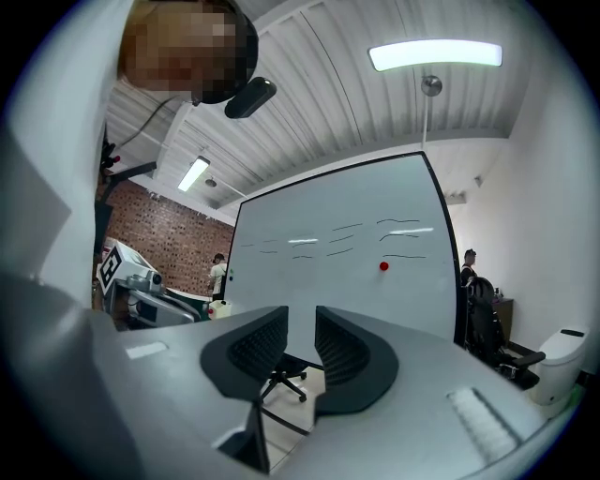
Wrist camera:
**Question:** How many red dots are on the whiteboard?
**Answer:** There is one red dot on the whiteboard.

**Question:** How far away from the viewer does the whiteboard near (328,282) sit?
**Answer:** 463 mm.

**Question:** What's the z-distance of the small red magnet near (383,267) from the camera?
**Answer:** 387 mm.

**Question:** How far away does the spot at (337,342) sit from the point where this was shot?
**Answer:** 74 mm.

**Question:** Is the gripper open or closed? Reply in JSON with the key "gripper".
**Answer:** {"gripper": "open"}

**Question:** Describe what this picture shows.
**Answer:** A fisheye view past a gripper's dark jaws shows a large whiteboard with short dark lines on it, in a room with a brick wall, a white ribbed ceiling and a few people around.

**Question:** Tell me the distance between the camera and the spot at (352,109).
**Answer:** 1117 mm.

